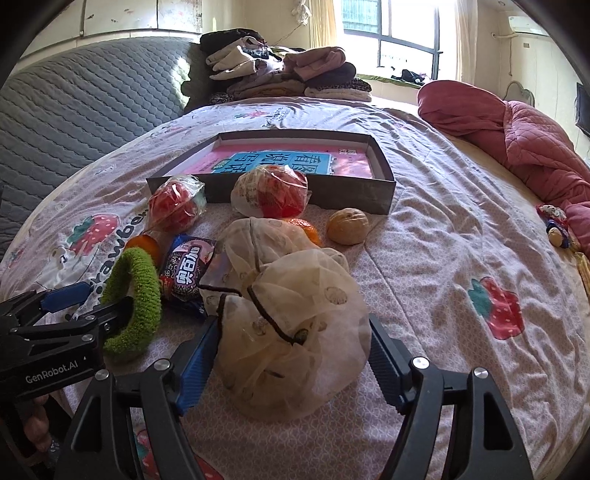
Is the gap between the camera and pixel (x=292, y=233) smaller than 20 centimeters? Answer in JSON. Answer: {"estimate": true}
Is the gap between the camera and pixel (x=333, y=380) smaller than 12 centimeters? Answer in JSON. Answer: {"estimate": true}
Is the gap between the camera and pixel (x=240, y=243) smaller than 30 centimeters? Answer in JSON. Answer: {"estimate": true}
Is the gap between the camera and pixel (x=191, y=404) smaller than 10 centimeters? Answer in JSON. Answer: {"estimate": true}
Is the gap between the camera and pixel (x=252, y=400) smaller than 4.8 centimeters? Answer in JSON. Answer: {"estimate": false}
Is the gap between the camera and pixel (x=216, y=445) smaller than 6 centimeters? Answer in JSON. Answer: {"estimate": false}
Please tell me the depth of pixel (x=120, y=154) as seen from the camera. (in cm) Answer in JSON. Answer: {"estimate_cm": 45.6}
